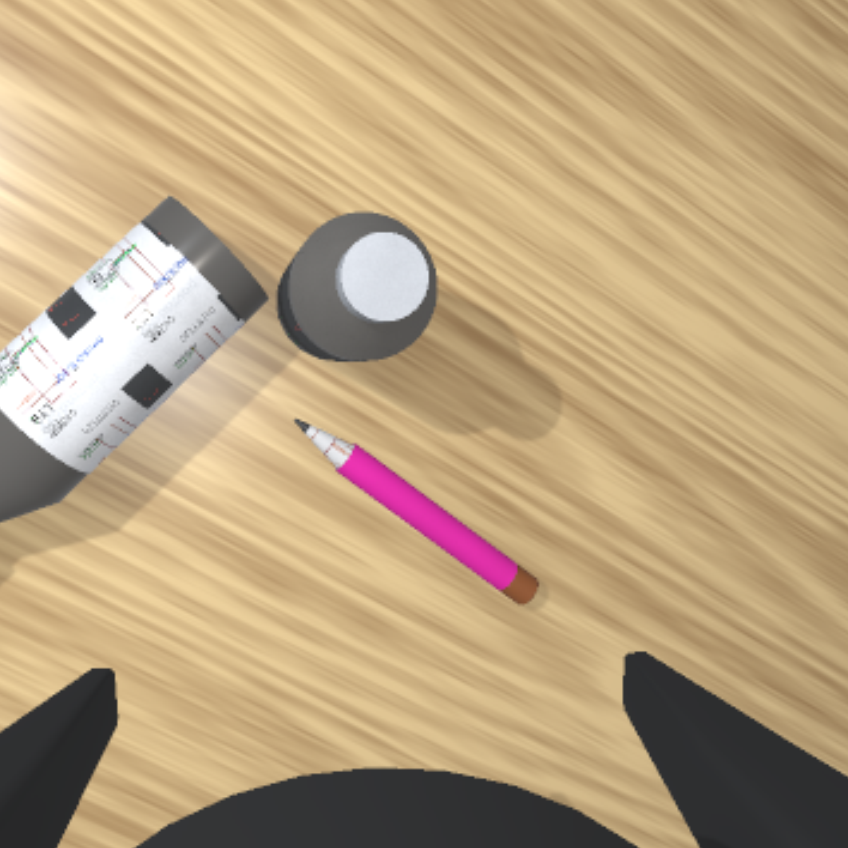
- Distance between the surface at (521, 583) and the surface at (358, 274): 20 centimeters
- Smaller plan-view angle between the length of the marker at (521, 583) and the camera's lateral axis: 37 degrees
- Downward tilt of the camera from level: 75 degrees
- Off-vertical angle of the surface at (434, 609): 90 degrees
